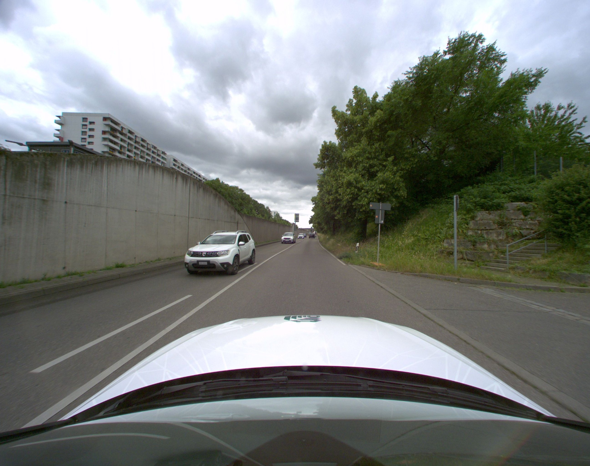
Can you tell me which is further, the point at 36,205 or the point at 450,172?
the point at 450,172

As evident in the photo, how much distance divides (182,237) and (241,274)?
21.3ft

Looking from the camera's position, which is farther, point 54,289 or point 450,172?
point 450,172

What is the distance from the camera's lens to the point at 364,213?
14924 mm

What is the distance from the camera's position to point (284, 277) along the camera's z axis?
774cm

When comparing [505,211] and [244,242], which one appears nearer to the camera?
[244,242]

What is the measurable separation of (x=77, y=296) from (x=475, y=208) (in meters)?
16.4

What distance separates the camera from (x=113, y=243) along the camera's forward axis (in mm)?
8214

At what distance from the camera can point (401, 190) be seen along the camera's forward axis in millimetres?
14248

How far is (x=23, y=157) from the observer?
18.6 ft

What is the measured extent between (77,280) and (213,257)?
3682 millimetres

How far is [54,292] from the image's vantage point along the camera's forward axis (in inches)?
218

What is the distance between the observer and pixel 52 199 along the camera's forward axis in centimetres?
629

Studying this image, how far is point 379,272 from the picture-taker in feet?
28.0

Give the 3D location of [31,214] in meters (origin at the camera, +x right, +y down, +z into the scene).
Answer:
(-7.08, -0.44, 5.85)

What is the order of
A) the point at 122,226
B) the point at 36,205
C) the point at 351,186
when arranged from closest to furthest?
the point at 36,205
the point at 122,226
the point at 351,186

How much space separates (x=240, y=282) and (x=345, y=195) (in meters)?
10.3

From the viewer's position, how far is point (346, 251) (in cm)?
1516

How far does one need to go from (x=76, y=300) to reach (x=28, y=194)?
10.8 feet

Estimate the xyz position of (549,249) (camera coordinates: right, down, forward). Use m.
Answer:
(9.58, 0.69, 8.46)

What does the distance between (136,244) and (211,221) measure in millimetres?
6654

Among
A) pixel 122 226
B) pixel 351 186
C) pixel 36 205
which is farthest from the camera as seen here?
pixel 351 186

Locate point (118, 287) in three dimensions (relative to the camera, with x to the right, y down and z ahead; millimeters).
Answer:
(-4970, 1523, 6077)
